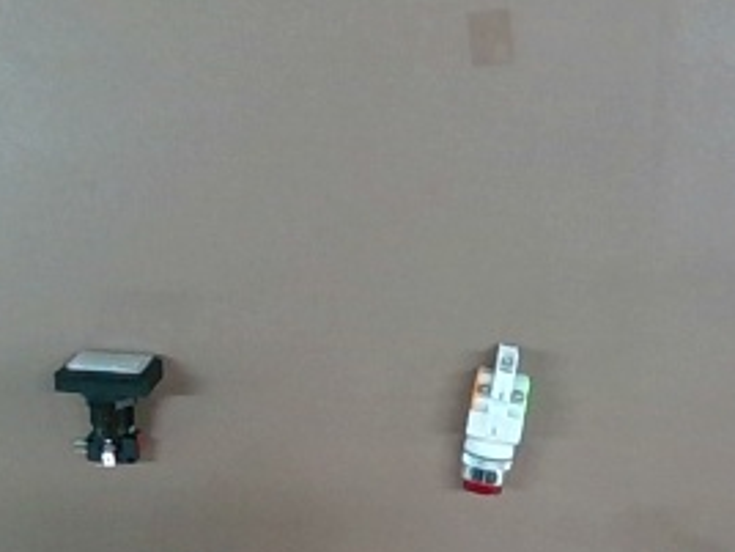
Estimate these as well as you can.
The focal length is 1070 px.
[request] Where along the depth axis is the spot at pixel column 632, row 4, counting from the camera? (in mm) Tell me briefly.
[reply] Close to 582 millimeters.
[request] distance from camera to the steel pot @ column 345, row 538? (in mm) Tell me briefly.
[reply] I can't answer that: there isn't a steel pot in the photo.
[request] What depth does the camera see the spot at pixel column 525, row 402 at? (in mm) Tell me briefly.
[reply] 579 millimeters, roughly.
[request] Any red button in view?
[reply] Yes.
